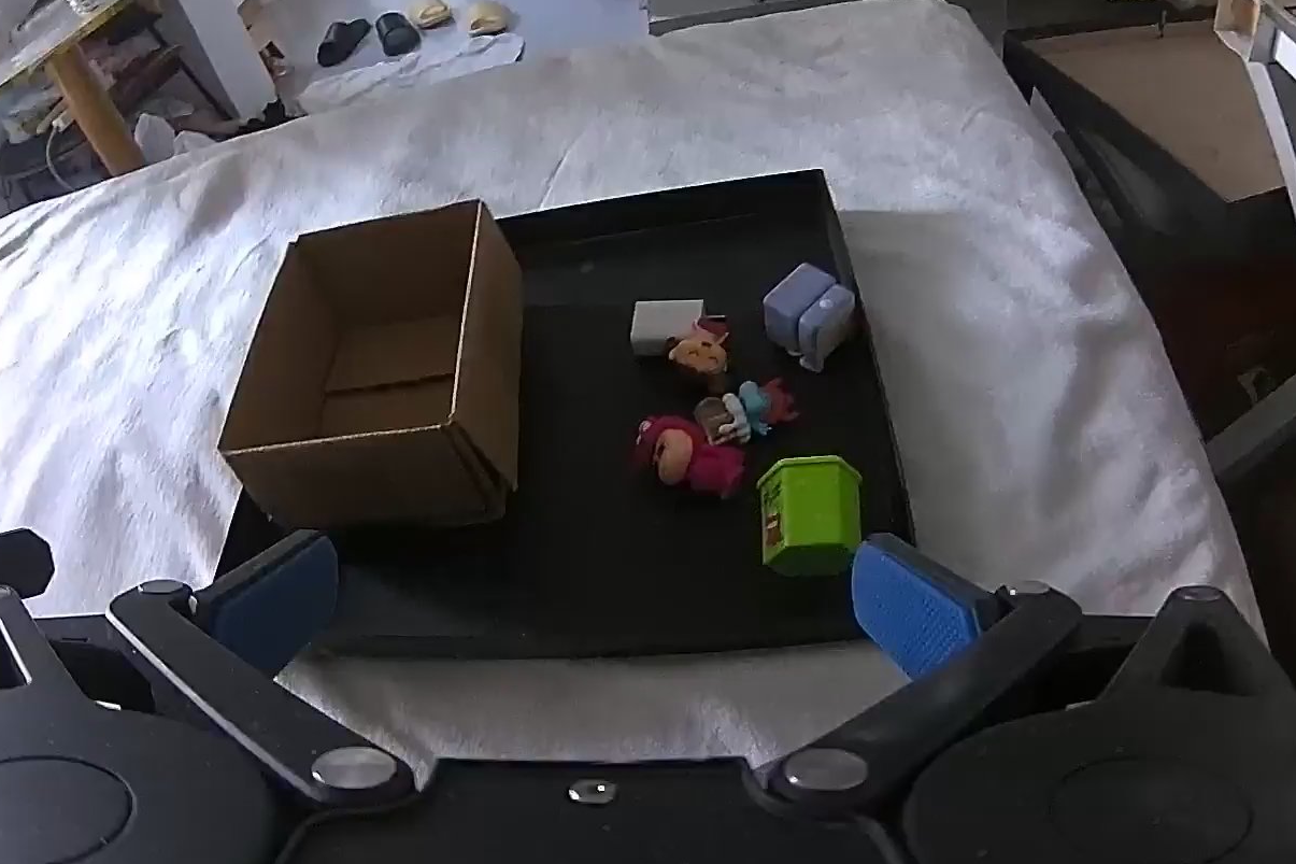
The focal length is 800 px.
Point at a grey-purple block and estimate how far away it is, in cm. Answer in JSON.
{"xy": [782, 308], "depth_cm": 49.8}
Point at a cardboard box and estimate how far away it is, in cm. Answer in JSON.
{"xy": [375, 395], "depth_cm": 57.2}
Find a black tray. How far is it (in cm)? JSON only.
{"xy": [597, 560], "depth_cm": 45.4}
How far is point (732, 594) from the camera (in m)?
0.419
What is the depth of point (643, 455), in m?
0.472
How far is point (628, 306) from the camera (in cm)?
59.2
